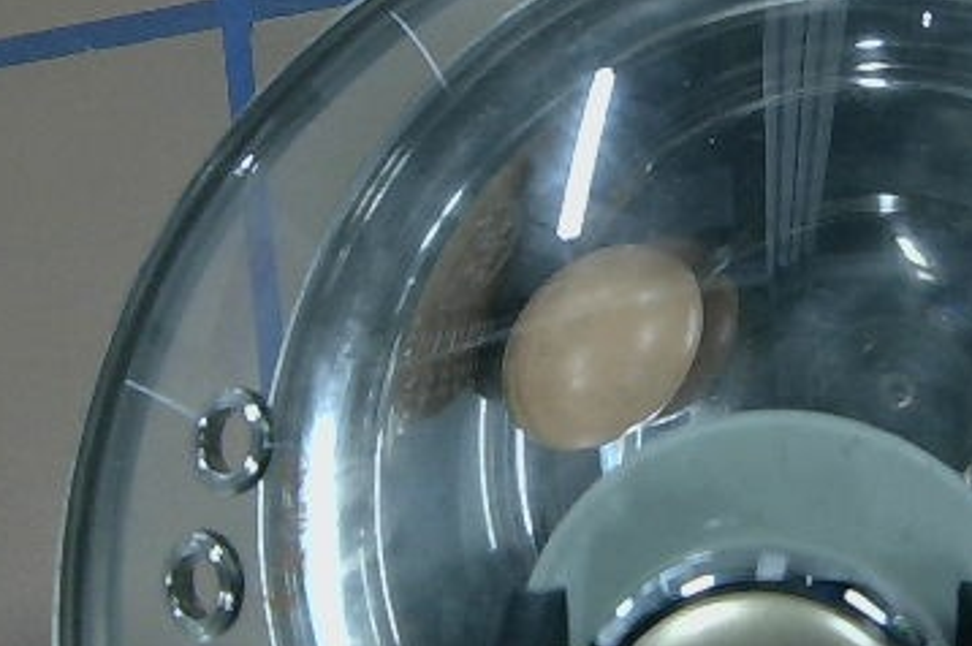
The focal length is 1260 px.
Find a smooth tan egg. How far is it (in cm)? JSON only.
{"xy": [609, 337], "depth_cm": 30.1}
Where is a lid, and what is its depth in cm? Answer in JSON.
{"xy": [965, 153], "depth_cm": 26.7}
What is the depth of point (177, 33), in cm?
41.0
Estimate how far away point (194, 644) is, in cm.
22.4
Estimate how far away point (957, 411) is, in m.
0.312
